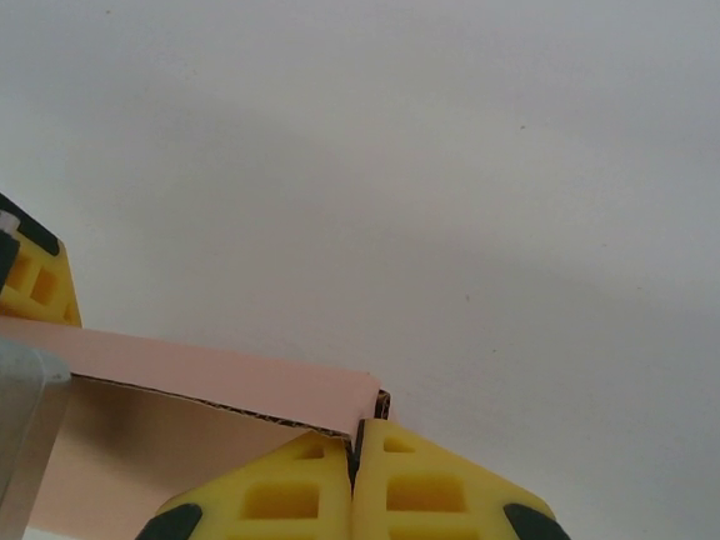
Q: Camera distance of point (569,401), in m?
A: 0.200 meters, roughly.
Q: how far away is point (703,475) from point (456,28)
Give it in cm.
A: Best guess: 25.0 centimeters.
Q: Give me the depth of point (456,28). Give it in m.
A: About 0.283 meters.
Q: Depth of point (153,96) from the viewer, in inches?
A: Roughly 11.9 inches.
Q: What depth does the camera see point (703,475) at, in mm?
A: 184 millimeters from the camera.
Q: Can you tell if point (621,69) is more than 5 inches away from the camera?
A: Yep
